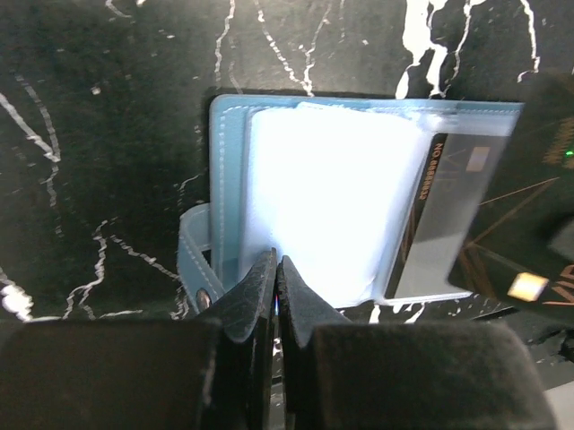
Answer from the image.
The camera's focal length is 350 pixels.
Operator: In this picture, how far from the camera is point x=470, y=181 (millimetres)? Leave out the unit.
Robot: 155
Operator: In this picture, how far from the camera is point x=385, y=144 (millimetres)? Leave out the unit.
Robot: 138
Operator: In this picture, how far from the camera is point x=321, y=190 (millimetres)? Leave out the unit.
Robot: 140
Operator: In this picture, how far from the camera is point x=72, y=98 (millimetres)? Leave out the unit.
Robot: 106
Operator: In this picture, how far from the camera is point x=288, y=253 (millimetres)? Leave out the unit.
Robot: 150
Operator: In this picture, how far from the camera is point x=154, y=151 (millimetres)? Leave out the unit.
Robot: 121
